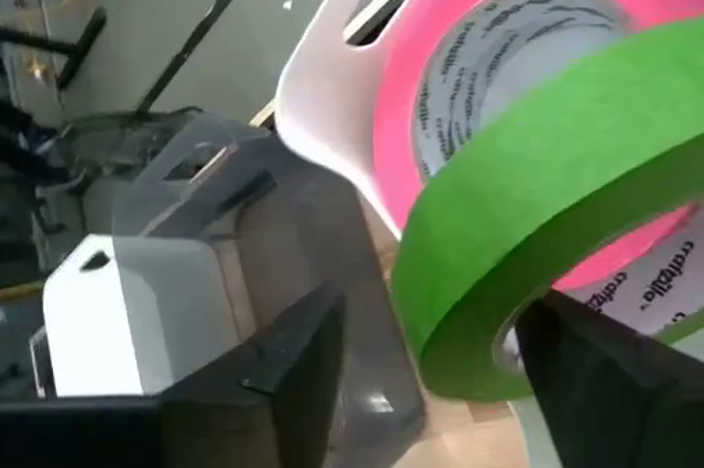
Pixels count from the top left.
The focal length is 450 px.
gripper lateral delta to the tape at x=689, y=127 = Right by 35 millimeters.
